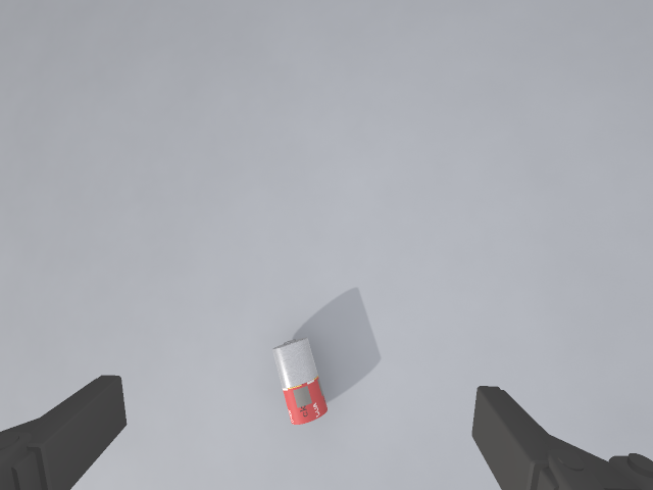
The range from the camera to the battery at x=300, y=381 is 20.3 cm.
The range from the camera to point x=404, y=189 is 22.8 cm.
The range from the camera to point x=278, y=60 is 26.9 cm.
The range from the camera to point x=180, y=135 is 28.4 cm.
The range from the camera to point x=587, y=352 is 18.8 cm.
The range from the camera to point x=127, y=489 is 25.0 cm.
